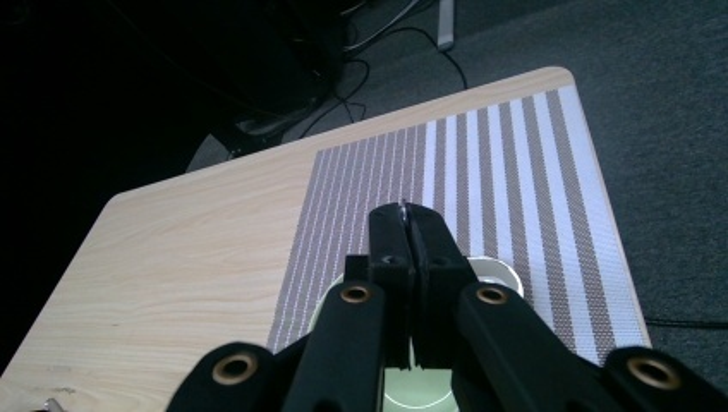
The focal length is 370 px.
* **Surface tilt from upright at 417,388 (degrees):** 87
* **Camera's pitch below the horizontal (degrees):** 46
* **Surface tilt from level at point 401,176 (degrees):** 0
